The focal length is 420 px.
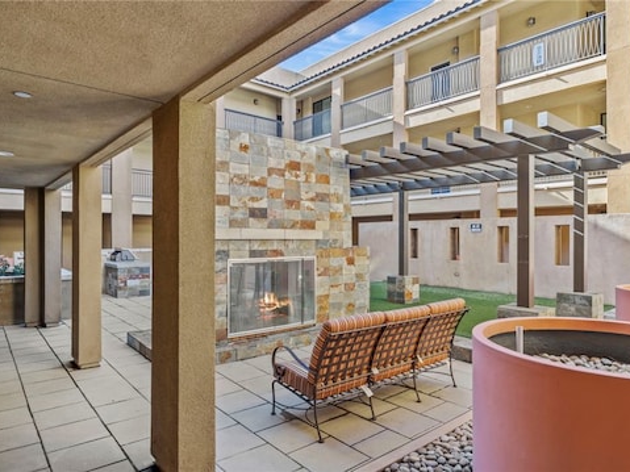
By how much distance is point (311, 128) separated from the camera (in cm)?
1839

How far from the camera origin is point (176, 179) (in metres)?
2.87

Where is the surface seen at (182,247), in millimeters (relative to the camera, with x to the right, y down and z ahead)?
(-879, 79, 2834)

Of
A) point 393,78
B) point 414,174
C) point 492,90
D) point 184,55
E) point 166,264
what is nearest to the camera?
point 184,55

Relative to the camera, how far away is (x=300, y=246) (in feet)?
22.1

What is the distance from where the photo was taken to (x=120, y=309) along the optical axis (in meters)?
9.90

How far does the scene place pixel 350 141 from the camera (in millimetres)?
16197

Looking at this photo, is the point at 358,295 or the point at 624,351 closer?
the point at 624,351

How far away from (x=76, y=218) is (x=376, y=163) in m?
4.94

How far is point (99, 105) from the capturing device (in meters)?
3.16

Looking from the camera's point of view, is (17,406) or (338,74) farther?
(338,74)

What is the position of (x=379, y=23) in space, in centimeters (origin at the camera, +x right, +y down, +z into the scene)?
(249, -817, 1610)

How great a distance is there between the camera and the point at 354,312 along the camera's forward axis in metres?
7.41

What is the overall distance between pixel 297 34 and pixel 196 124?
120 cm

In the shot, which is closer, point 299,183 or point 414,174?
point 299,183

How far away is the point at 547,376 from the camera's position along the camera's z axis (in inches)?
77.6

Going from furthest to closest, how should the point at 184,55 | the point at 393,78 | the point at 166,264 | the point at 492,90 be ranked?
the point at 393,78, the point at 492,90, the point at 166,264, the point at 184,55

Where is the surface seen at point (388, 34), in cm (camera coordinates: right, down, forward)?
(284, -770, 1604)

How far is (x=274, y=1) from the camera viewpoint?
68.7 inches

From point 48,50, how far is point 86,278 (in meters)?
3.90

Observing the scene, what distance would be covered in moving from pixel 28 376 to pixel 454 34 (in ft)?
47.0

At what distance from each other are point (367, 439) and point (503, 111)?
11463 millimetres

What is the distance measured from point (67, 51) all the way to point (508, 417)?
3003mm
